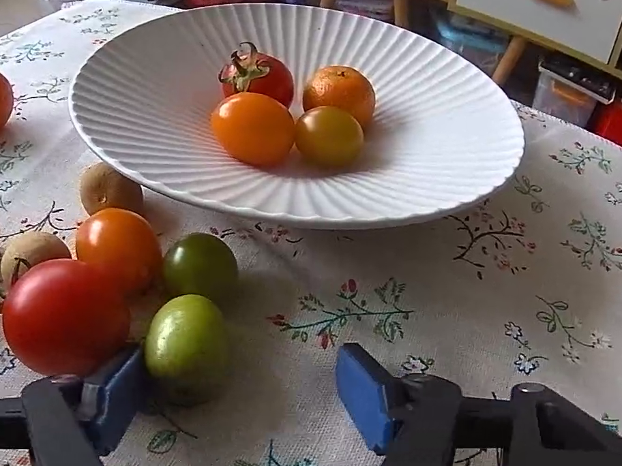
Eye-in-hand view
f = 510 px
Let me know the depth of the dark green tomato at pixel column 199, row 264. Report lengths in mm. No need to be exact. Digits only.
Answer: 167
what's the real distance the red tomato at pixel column 64, row 314 to the white plate at pixel column 449, row 159
Report lengths in mm. No need to be exact. Digits only.
Answer: 166
Width of the light green fruit at pixel column 189, row 347 please. Report lengths in mm. No need to be exact. Digits only.
Answer: 25
Camera distance of the red tomato at pixel column 64, row 314? Report lengths in mm. No need to be exact. Digits only.
Answer: 140
Need to know the nearer one: the white plate at pixel column 449, row 159 or the orange tomato at pixel column 116, row 248.
Answer: orange tomato
